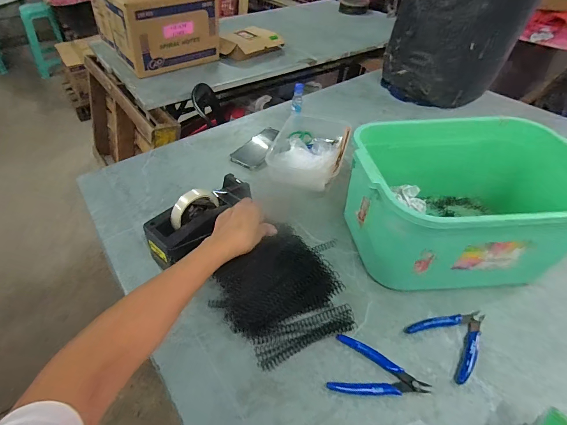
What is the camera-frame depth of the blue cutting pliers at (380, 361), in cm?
43.6
